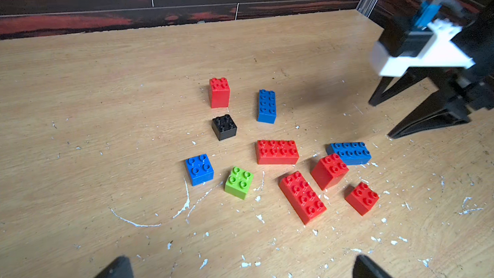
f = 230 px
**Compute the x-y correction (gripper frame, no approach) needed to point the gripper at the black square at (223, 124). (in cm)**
The gripper should go 1.9 centimeters left and 6.1 centimeters down.

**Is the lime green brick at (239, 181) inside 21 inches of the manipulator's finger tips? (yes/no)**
yes

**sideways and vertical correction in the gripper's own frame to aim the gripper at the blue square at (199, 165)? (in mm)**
The sideways and vertical offset from the gripper's axis to the blue square at (199, 165) is 51 millimeters left and 89 millimeters down.

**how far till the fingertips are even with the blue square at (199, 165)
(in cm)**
Estimated 20.4 centimeters.

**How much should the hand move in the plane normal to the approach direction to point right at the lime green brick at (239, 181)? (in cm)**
Move 0.5 centimeters right and 10.5 centimeters down.

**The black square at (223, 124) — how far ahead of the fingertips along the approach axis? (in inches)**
Still 10.7 inches.

